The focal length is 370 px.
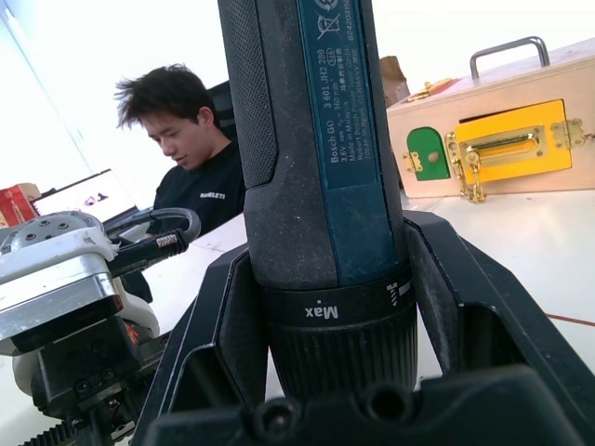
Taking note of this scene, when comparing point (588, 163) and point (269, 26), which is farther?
point (588, 163)

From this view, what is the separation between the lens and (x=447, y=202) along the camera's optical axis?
0.392m

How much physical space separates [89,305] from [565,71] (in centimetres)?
37.2

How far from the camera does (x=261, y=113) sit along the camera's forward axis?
0.243ft

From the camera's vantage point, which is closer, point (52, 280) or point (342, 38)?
point (342, 38)

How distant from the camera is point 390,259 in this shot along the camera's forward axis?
0.077m

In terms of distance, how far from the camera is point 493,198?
1.218 feet

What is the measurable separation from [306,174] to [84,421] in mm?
147

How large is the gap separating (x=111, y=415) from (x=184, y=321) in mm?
116

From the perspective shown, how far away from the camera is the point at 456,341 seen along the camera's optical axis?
0.063 m

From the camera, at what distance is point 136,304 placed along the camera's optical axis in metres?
0.201

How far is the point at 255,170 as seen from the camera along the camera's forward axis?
7.8cm

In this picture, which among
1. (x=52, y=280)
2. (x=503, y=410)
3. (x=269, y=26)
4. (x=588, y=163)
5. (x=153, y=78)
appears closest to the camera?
(x=503, y=410)

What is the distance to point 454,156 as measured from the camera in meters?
0.377

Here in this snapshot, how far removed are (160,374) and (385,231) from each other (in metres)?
0.051

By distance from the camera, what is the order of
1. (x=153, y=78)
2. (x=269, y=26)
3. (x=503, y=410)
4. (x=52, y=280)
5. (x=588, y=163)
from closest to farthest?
(x=503, y=410) < (x=269, y=26) < (x=52, y=280) < (x=588, y=163) < (x=153, y=78)

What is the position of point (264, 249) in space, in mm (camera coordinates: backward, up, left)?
(-78, -6, 7)

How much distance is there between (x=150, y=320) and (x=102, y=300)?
0.098 m

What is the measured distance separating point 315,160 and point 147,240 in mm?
97

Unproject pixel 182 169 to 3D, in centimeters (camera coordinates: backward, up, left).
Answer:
(-95.8, 13.3, 30.4)

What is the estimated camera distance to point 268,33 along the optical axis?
7.1 cm

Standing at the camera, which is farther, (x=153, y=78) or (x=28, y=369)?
(x=153, y=78)

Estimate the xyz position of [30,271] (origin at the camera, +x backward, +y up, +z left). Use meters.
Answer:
(-0.115, -0.017, 0.086)
